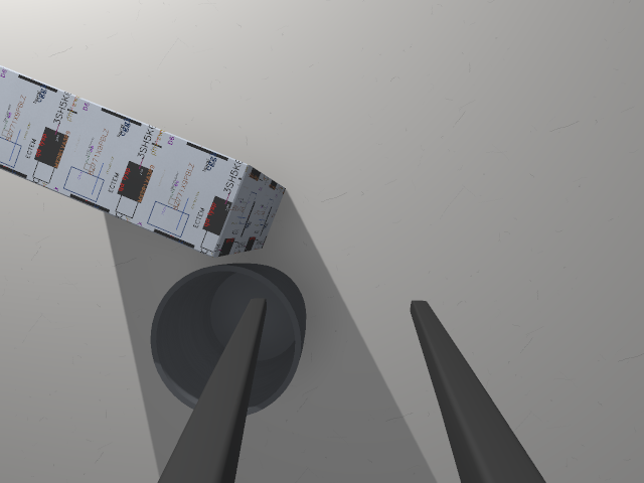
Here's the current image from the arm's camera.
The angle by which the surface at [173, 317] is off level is 87 degrees.
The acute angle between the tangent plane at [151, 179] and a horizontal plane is 0 degrees.
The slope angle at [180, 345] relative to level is 86 degrees.
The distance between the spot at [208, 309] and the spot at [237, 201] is 15 centimetres.
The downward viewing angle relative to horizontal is 85 degrees.
